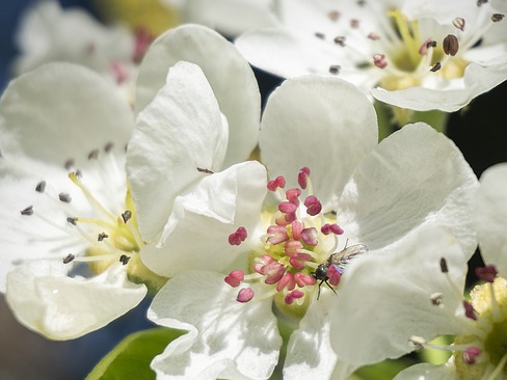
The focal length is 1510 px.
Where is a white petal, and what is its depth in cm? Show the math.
Position in the image: (172, 145)
Opposite edges: (143, 237), (199, 71)
Apparent span = sqrt((199 - 143)^2 + (237 - 71)^2) = 175 px
Physical span: about 1.4 cm
Depth = focal length * physical span / apparent span = 1510 * 1.4 / 175 = 12.1 cm
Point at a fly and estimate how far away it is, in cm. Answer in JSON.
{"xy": [338, 264], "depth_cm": 12.8}
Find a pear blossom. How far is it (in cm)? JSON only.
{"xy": [81, 191], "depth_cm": 14.8}
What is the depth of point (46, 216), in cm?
14.5
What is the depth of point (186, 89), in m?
0.125
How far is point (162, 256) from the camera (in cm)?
12.7
